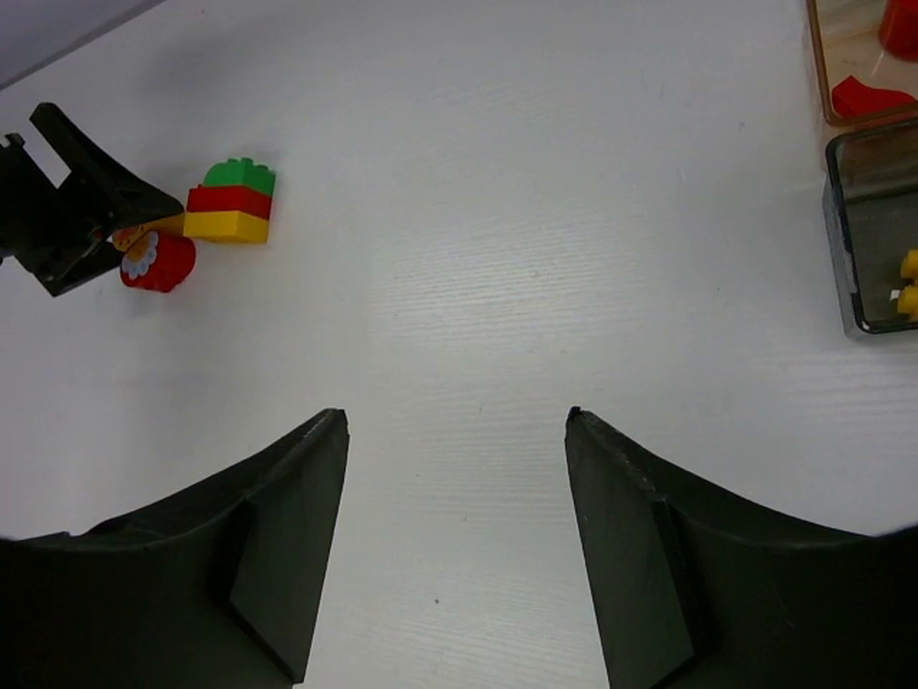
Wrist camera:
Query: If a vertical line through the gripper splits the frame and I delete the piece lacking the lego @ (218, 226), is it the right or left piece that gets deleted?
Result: Right.
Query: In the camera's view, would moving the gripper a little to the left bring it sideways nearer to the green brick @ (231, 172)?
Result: Yes.
